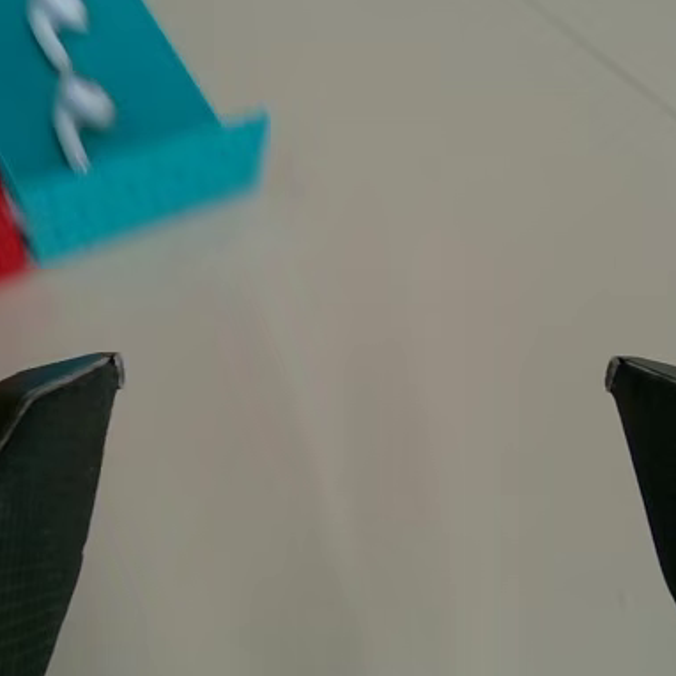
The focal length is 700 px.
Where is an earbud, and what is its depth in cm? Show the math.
Pixel: (57, 9)
Edge pixels: (30, 23), (87, 23)
Size in pixels = 87 - 30 = 57 px
Real size ≈ 2.1 cm
Depth = focal length * real size / size in pixels = 700 * 2.1 / 57 = 25.8 cm
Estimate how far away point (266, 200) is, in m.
0.266
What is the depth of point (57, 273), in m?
0.233
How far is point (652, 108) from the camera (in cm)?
36.2
